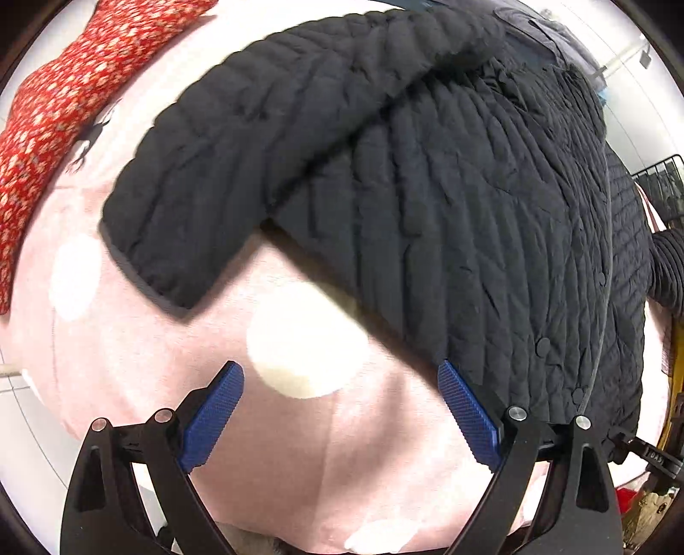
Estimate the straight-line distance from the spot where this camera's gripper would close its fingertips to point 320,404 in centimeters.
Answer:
3.0

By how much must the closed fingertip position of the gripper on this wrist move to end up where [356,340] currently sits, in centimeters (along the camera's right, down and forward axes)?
(0.8, -0.7, 0.8)

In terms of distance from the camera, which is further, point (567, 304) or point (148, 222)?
point (567, 304)

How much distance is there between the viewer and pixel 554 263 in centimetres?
14.2

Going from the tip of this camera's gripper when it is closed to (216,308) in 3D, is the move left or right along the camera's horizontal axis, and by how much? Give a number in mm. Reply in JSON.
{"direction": "left", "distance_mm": 69}

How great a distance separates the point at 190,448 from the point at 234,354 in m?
0.07

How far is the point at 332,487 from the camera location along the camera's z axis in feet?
0.41

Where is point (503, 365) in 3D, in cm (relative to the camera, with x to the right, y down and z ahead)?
(9.5, 4.6, 13.0)

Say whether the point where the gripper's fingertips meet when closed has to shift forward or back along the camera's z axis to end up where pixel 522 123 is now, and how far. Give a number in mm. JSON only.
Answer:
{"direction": "forward", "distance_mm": 29}

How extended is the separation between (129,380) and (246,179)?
14.2 centimetres

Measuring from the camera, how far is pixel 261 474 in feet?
0.40

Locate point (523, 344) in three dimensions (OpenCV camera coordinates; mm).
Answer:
(114, 35, 134)

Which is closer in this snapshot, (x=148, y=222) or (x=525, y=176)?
(x=148, y=222)

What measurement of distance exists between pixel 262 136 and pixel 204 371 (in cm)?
13.0

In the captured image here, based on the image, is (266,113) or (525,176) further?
(525,176)

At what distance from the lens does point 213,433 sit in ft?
0.24

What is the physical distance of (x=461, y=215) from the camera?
138 millimetres

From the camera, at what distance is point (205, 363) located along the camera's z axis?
0.13 meters

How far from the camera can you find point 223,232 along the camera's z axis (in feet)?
0.39

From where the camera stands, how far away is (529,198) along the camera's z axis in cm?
14.7

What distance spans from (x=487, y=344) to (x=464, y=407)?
6.7cm

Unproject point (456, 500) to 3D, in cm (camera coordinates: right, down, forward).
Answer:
(8.3, 15.5, 13.1)

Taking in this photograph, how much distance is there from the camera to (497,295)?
13.4cm

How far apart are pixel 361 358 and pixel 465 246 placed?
8.5 centimetres

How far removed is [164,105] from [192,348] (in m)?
0.20
